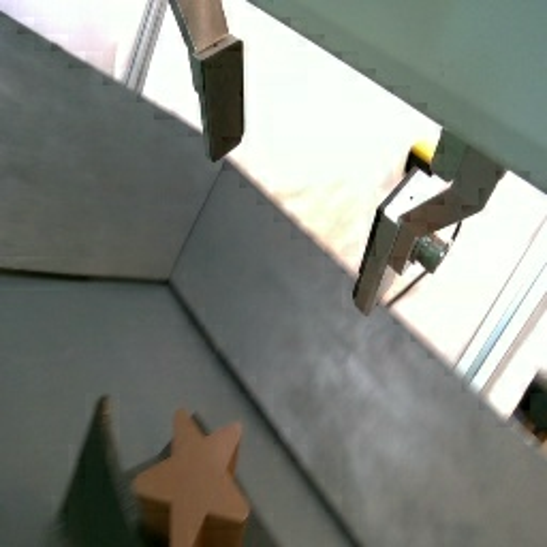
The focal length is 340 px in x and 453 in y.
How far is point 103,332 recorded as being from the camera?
357 millimetres

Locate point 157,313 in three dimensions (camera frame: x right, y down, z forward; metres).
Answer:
(-0.145, 0.037, 0.440)

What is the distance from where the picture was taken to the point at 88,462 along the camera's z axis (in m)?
0.199

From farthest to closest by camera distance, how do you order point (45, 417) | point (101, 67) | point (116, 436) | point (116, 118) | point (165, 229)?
point (101, 67), point (165, 229), point (116, 118), point (116, 436), point (45, 417)

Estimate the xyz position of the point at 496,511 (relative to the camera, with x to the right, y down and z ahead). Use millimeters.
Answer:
(237, 182, 342)

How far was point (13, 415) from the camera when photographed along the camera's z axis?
24.4 centimetres

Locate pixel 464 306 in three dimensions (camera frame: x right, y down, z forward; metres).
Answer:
(0.295, 0.034, 0.495)

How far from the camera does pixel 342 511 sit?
346mm

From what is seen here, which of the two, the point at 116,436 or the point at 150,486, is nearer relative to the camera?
the point at 150,486

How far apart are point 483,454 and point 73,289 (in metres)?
0.481

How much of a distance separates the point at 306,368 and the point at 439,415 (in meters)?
0.159

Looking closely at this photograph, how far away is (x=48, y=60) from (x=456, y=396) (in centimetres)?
56.3

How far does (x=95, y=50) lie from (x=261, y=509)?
0.950 metres

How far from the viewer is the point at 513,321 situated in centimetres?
43.2

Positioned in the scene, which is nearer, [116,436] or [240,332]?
[116,436]

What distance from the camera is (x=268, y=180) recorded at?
64.4 cm

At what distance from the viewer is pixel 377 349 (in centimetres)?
43.2

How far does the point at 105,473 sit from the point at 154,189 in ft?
1.169

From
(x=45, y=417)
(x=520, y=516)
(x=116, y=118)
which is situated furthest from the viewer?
(x=116, y=118)

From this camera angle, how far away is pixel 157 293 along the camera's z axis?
1.548 ft

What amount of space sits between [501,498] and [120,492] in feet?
1.227

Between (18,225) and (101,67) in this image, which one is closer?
(18,225)

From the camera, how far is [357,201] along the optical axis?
22.49 inches
